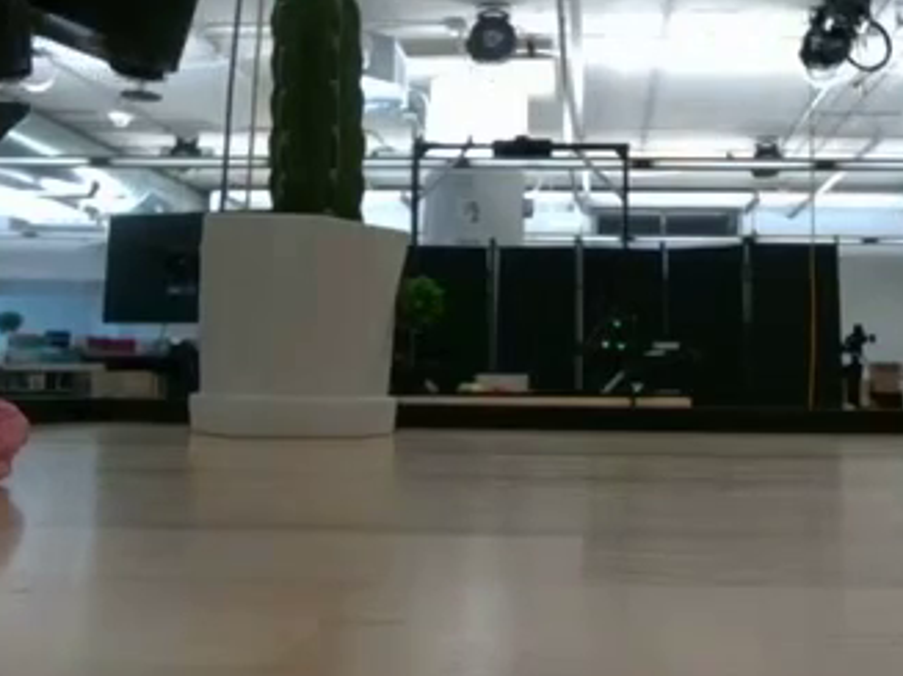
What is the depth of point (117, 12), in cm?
26.9
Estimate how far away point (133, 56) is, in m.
0.298
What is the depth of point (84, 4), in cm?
26.4
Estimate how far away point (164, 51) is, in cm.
27.9
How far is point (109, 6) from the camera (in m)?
0.268
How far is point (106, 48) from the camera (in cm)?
29.7
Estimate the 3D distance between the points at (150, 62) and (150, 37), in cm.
2.8
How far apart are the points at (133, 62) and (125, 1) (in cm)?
4.2
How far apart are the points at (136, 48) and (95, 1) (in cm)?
1.6
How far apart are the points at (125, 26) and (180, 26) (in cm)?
1.6
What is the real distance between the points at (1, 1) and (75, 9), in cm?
7.4
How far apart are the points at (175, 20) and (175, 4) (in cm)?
0.5
